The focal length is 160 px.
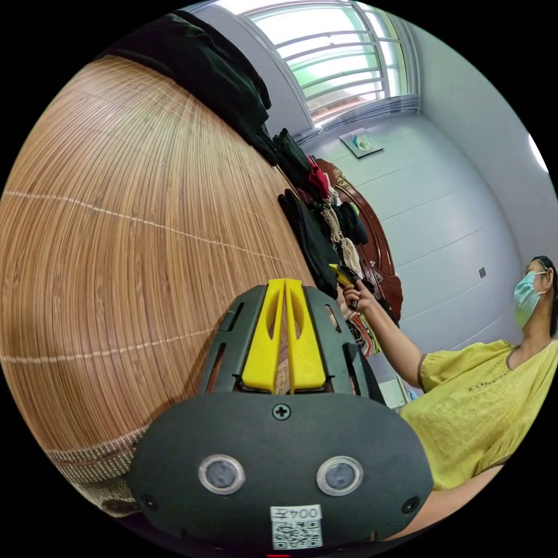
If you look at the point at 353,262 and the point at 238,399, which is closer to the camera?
the point at 238,399

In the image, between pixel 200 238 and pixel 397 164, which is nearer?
pixel 200 238

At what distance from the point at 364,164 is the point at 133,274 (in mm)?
3103

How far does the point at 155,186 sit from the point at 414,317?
255.7cm

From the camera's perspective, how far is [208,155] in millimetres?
218

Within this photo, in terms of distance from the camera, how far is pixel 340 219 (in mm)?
1449

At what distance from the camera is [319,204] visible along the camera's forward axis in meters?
1.54

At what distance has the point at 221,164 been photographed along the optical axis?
0.805 ft

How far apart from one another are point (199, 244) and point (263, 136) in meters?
0.76

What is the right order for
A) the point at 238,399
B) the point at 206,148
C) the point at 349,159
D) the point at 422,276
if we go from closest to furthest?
the point at 238,399, the point at 206,148, the point at 422,276, the point at 349,159

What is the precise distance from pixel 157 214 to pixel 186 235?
3.4 cm

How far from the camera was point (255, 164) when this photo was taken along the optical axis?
44.3cm

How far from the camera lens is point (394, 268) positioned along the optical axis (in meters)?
1.88

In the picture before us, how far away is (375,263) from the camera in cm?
189.8

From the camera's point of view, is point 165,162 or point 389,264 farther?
point 389,264

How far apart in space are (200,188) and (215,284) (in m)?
0.13

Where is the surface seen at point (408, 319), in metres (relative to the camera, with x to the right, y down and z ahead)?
(1.707, 0.472, 1.777)

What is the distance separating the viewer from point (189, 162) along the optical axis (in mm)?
166

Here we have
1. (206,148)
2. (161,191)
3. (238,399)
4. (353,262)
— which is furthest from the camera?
(353,262)

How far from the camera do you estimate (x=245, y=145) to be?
17.72 inches

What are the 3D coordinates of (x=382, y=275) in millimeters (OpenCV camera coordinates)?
(1303, -111, 1863)

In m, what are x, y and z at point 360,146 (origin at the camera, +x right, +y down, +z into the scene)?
(1.370, -2.347, 2.020)

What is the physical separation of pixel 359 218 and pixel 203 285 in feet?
5.64
